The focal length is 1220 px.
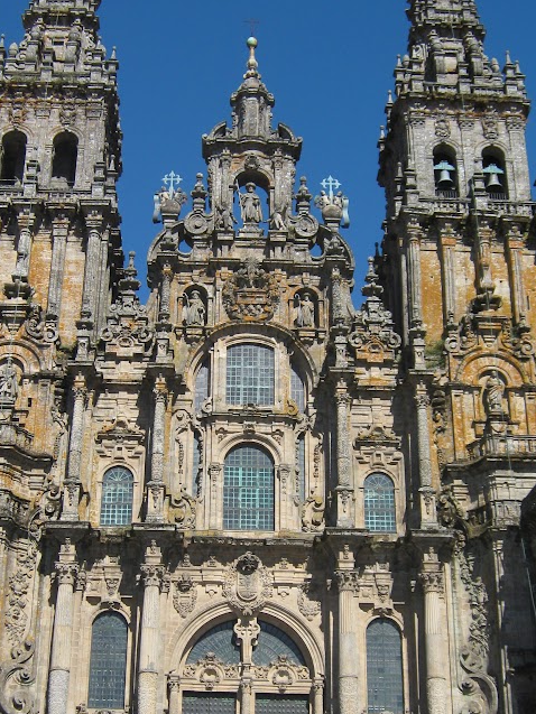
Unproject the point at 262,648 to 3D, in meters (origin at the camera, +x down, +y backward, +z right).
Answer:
(8.33, -34.85, -0.14)

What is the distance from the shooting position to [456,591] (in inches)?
1361

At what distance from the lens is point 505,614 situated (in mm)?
33652

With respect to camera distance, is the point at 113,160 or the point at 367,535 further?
the point at 113,160

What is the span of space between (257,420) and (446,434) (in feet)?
18.8

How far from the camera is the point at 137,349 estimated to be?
38.0 meters

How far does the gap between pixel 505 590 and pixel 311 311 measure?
10769 millimetres

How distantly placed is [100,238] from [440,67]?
14382mm

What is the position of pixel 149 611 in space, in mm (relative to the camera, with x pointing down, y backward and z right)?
(7001, -33483, -3252)

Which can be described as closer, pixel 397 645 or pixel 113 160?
pixel 397 645

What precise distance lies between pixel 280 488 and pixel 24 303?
990cm

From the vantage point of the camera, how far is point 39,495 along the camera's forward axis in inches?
1394

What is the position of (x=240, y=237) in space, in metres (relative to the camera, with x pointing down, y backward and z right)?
(-3.88, -39.73, -0.89)

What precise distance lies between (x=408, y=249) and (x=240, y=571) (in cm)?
1204

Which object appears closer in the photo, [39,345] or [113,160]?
[39,345]

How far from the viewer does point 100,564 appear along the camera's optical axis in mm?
34993

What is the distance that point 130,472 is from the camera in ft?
119

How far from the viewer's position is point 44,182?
41.0m

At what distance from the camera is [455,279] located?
131 ft

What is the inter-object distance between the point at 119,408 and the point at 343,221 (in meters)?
9.80

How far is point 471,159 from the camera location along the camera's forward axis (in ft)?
139
